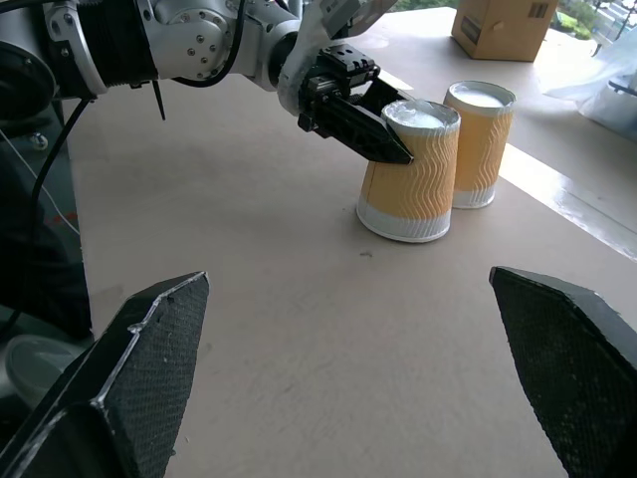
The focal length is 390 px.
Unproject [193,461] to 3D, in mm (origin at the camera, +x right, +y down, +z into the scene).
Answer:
(-57, 107, 185)

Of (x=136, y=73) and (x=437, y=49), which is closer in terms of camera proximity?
(x=136, y=73)

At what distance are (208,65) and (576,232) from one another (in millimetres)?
317

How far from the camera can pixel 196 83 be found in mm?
323

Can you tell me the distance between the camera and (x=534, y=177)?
0.363 m

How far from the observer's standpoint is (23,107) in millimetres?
265

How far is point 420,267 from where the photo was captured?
278 mm

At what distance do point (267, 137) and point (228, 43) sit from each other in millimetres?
117

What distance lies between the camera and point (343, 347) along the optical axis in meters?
0.231

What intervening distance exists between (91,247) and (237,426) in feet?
0.576

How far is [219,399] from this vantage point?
0.680ft

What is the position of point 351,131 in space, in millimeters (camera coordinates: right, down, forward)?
(26, -72, 266)

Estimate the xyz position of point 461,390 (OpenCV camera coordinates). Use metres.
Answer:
(0.080, 0.083, 0.211)

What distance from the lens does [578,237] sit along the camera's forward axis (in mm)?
301

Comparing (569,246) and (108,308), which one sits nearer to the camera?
(108,308)

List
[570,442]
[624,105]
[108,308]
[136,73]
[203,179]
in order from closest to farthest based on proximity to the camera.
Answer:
[570,442] → [108,308] → [136,73] → [203,179] → [624,105]

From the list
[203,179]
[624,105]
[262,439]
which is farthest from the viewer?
[624,105]

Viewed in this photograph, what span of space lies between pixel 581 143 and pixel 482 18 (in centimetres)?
26.7

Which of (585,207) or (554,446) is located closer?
(554,446)

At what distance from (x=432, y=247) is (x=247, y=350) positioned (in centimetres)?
15.4

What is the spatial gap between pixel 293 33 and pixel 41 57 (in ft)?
0.567

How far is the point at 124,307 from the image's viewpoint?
73 mm

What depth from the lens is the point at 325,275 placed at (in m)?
0.272
